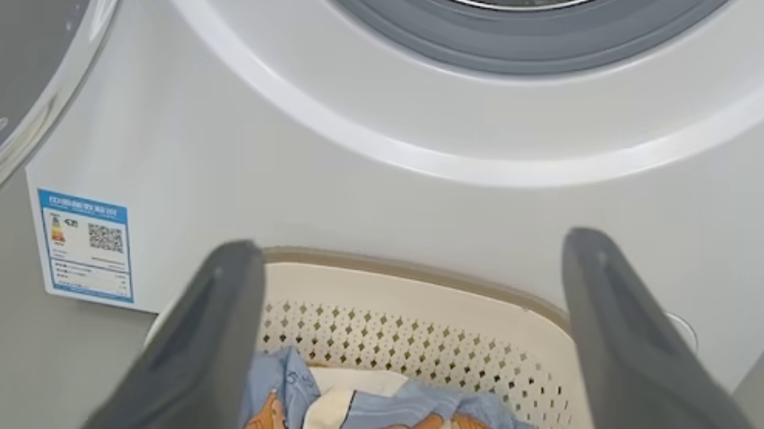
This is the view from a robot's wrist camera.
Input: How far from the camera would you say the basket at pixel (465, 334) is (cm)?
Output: About 56.4 centimetres from the camera.
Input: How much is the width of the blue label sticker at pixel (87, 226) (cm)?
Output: Looks like 6.4 centimetres.
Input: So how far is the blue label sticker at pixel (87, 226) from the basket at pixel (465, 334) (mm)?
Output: 285 millimetres
